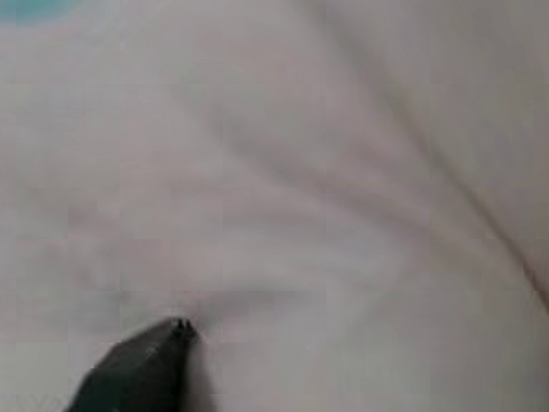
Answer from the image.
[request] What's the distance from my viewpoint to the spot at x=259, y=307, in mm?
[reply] The camera is 100 mm from the spot at x=259, y=307.
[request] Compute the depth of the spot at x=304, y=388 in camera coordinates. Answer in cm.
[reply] 9.1 cm from the camera.
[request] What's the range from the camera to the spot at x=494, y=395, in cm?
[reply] I'd estimate 8.7 cm.
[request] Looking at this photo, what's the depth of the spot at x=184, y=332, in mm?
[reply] Somewhere near 102 mm.
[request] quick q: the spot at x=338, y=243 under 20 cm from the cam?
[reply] yes
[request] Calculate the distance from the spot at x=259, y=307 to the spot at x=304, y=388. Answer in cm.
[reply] Around 1.5 cm.
